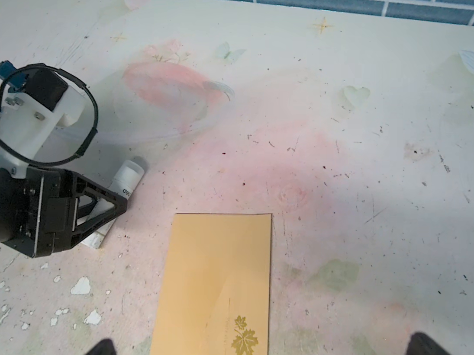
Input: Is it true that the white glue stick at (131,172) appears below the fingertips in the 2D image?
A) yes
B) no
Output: B) no
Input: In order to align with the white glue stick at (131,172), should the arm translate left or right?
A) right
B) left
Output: B) left
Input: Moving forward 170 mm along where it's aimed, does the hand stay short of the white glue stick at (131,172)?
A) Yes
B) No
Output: A) Yes
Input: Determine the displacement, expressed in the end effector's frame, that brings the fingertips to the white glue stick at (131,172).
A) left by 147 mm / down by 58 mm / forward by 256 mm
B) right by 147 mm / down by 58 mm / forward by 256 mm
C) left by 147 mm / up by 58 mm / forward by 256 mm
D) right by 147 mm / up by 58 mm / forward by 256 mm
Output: A) left by 147 mm / down by 58 mm / forward by 256 mm
